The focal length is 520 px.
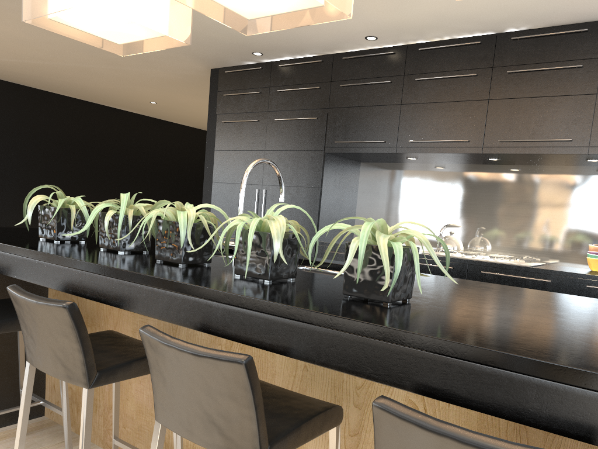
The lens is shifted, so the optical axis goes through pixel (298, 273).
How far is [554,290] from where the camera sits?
368 centimetres

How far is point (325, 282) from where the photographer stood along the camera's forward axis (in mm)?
1654

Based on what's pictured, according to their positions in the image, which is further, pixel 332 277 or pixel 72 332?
pixel 332 277

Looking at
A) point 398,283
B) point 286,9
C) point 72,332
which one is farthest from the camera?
point 286,9

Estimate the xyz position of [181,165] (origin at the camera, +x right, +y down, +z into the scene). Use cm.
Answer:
(-224, -206, 982)

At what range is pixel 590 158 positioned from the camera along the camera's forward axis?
3.72 m

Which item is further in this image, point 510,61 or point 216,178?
point 216,178

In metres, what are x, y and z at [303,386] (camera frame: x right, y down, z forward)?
(0.02, 0.41, 1.88)

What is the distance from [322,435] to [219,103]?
4.44 m

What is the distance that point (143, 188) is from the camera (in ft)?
30.2

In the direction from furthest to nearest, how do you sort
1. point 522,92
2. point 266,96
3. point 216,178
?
1. point 216,178
2. point 266,96
3. point 522,92

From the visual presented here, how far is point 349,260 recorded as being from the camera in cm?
130

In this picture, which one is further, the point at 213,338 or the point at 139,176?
the point at 139,176

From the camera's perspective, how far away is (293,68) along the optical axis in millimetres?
4911

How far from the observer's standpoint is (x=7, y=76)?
6862 mm

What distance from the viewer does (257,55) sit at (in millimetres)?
4948

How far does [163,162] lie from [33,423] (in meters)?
7.28

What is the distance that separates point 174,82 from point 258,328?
585 cm

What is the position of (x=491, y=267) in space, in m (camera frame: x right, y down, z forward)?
(1.47, -0.05, 3.93)

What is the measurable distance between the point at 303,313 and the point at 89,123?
8165mm

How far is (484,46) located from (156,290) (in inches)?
138

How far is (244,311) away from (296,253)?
16.0 inches

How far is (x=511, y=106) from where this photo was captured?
12.5 feet
